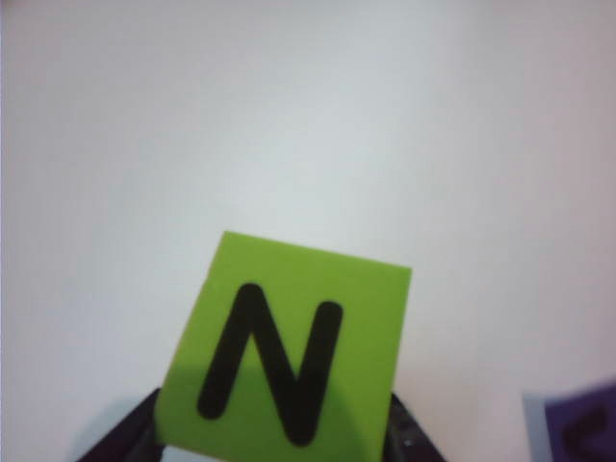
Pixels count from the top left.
<question>How far is the lime green block @ (288, 346) away from the spot at pixel (415, 291)? Answer in inches. Round it. Number only.</question>
<answer>4</answer>
<question>How far does the camera sit from the lime green block @ (288, 346)? Answer in inches. Round it. Number only.</question>
<answer>4</answer>
<question>From where the camera stands, is the spot at pixel (520, 285) or the spot at pixel (538, 435) closer?</question>
<answer>spot at pixel (538, 435)</answer>
<question>In this picture, how far from the camera is the spot at pixel (415, 291)? Answer in inches. Round it. Number only.</question>
<answer>7</answer>
<question>What's the 3D distance the spot at pixel (533, 372) to the spot at pixel (538, 435)? Answer in inches. Round it. Number only.</question>
<answer>1</answer>
<question>How much more distant from the viewpoint is the spot at pixel (529, 207) than the spot at pixel (70, 372)? Answer in inches. Round it. Number only.</question>
<answer>1</answer>
<question>depth from camera for the spot at pixel (533, 372)
Answer in inches. Round it. Number only.</question>
<answer>7</answer>
<question>Find the distance between the spot at pixel (37, 291) and the camera. Answer in inches. Round it. Number only.</question>
<answer>7</answer>
